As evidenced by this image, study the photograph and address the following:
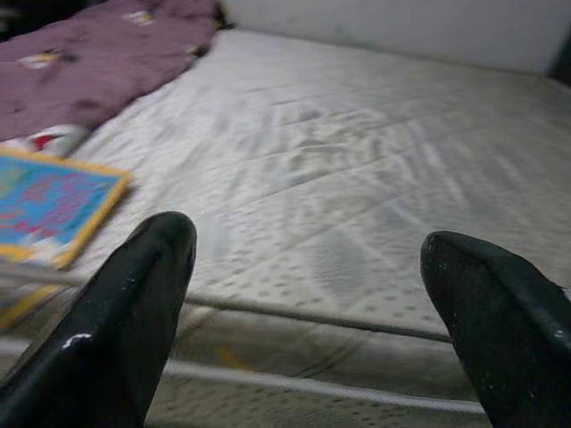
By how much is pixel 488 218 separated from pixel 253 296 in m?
0.36

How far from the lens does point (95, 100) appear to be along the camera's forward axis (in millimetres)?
603

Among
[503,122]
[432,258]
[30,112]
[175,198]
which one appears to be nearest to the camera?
[432,258]

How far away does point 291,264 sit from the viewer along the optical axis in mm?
383

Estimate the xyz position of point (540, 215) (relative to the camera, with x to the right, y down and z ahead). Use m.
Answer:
(0.377, 0.002, 0.537)

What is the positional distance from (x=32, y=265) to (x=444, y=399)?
0.40 m

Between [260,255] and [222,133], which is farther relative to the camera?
[222,133]

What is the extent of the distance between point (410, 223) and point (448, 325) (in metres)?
0.40

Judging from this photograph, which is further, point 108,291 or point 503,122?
point 503,122

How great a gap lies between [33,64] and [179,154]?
45.2 centimetres

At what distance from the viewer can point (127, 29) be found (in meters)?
1.00

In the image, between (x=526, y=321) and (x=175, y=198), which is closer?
(x=526, y=321)

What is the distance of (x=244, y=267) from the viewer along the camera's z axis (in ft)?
1.22

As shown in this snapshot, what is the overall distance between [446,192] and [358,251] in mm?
230

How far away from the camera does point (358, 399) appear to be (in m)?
0.33

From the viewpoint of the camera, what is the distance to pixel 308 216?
456 mm

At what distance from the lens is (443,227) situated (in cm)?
47.4

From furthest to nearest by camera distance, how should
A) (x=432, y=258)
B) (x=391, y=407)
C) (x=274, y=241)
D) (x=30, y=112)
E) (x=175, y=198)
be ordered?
(x=30, y=112)
(x=175, y=198)
(x=274, y=241)
(x=391, y=407)
(x=432, y=258)

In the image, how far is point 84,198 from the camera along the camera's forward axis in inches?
16.19

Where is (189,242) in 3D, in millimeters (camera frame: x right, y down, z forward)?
(-26, 8, 98)

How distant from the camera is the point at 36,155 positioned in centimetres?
45.8

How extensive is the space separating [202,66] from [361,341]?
82.8 centimetres

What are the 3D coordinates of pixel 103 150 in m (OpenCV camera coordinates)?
(-0.272, -0.094, 0.534)
